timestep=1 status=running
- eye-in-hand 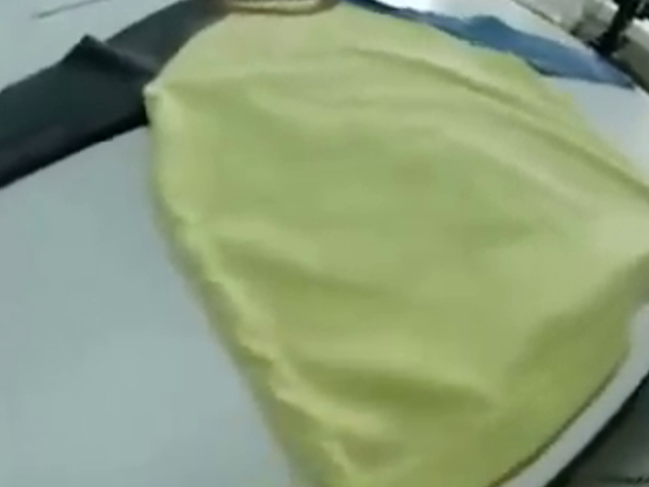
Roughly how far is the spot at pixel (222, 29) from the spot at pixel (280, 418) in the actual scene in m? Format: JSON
{"result_m": 0.303}
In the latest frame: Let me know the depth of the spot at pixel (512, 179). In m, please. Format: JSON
{"result_m": 0.234}
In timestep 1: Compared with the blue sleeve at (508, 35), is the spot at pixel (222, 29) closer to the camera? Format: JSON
{"result": true}
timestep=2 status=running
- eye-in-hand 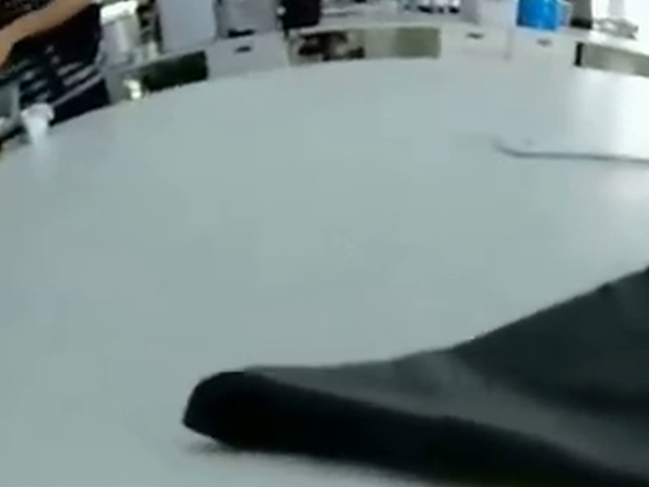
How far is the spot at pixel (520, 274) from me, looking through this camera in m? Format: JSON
{"result_m": 0.234}
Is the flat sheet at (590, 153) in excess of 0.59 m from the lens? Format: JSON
{"result": false}
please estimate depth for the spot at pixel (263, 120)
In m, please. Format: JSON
{"result_m": 0.553}
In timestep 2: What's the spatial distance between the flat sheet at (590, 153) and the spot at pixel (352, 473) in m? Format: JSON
{"result_m": 0.406}
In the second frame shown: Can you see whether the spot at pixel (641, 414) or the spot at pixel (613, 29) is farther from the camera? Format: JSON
{"result": "spot at pixel (613, 29)"}
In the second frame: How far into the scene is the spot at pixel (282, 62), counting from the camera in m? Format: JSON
{"result_m": 2.047}
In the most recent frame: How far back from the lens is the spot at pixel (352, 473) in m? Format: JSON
{"result_m": 0.145}
